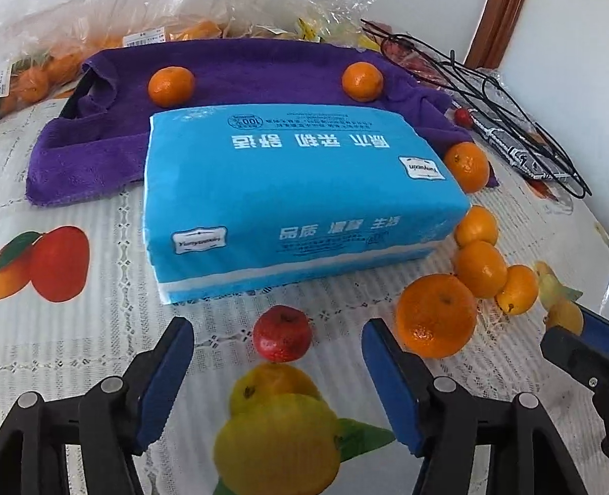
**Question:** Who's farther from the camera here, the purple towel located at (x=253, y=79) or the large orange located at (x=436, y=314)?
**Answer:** purple towel

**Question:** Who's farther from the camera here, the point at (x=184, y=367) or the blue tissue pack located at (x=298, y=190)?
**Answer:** blue tissue pack located at (x=298, y=190)

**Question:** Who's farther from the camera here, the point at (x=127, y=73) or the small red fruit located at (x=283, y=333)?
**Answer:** point at (x=127, y=73)

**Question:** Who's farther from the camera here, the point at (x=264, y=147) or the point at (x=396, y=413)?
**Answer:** point at (x=264, y=147)

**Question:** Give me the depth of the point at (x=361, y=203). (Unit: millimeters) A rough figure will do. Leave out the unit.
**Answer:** 123

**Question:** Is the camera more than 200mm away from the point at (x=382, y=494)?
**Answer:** No.

